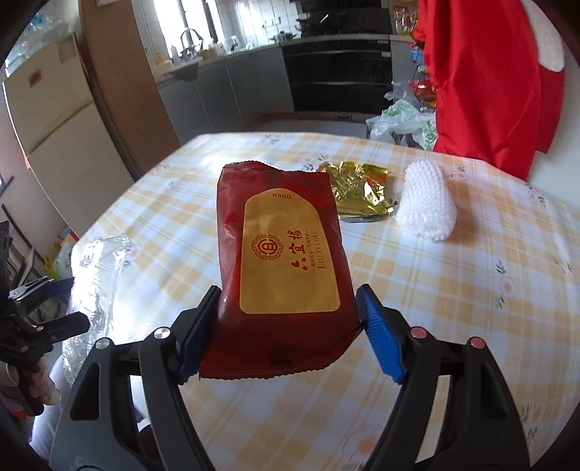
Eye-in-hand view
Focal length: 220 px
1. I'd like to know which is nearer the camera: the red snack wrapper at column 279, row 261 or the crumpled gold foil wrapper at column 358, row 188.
red snack wrapper
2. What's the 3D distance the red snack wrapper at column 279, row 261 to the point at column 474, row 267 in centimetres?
24.1
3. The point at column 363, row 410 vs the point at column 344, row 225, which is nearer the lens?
point at column 363, row 410
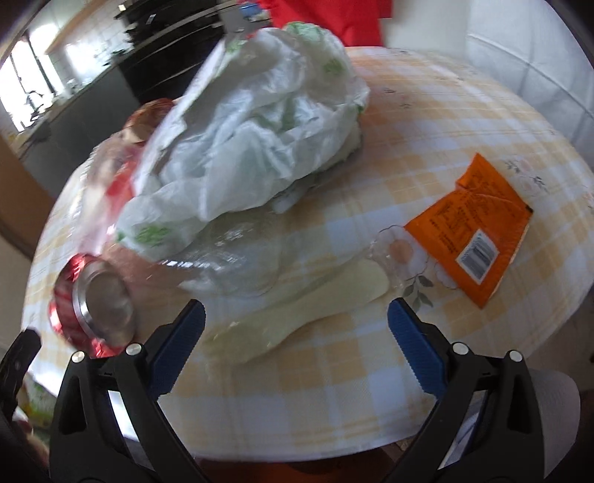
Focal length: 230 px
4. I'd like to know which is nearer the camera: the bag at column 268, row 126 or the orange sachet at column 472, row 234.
bag
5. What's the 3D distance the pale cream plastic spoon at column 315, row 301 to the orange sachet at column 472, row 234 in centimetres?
12.2
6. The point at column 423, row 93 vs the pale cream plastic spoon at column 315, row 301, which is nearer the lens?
pale cream plastic spoon at column 315, row 301
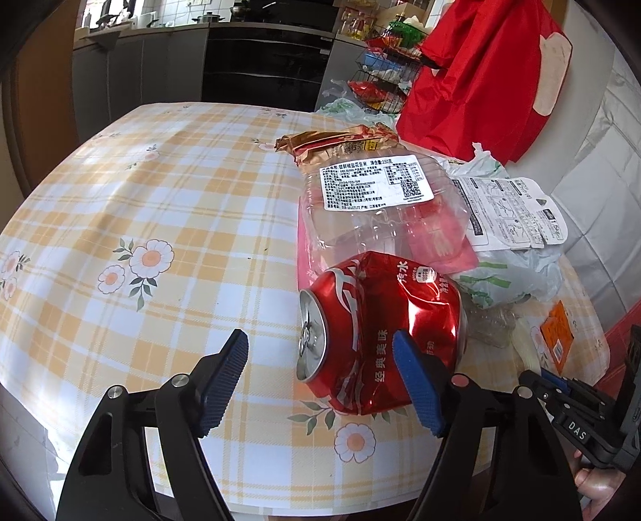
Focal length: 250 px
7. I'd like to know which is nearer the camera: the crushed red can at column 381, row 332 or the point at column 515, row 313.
crushed red can at column 381, row 332
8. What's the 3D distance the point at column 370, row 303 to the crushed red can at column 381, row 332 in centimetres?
1.8
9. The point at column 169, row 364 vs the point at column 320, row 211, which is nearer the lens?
point at column 169, row 364
